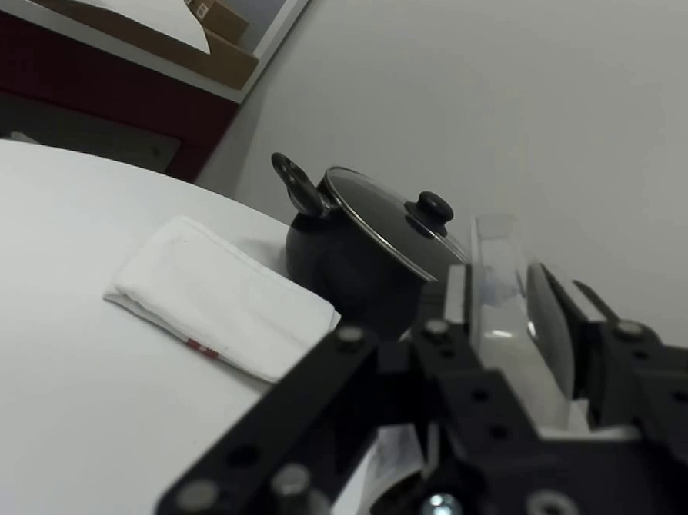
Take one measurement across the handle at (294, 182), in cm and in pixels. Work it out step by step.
Real span ≈ 7.4 cm
Edges: (274, 153), (319, 216)
Span in pixels = √((319 - 274)² + (216 - 153)²) = 77 px
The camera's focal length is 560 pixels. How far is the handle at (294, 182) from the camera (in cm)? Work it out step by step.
Distance from the camera = focal length × real span / span in pixels = 560 × 7.4 / 77 = 53.8 cm
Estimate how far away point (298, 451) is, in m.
0.092
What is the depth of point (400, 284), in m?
0.521
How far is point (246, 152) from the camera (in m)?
1.294
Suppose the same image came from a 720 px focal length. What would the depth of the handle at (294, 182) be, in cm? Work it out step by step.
Distance from the camera = focal length × real span / span in pixels = 720 × 7.4 / 77 = 69.2 cm
